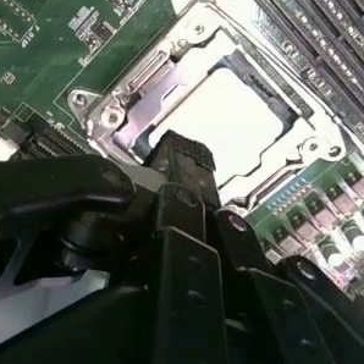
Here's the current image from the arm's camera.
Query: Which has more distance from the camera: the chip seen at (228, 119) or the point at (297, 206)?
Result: The point at (297, 206)
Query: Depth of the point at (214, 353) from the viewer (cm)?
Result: ~7.5 cm
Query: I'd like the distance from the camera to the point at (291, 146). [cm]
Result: ~20.4 cm
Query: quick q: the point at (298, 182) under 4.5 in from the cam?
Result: Nope
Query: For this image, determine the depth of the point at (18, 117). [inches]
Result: ~7.5 in
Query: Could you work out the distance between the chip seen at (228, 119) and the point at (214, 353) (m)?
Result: ~0.129 m
